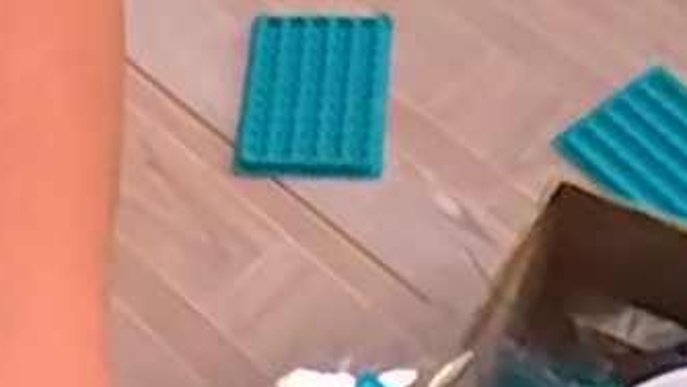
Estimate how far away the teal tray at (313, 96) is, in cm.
102.3
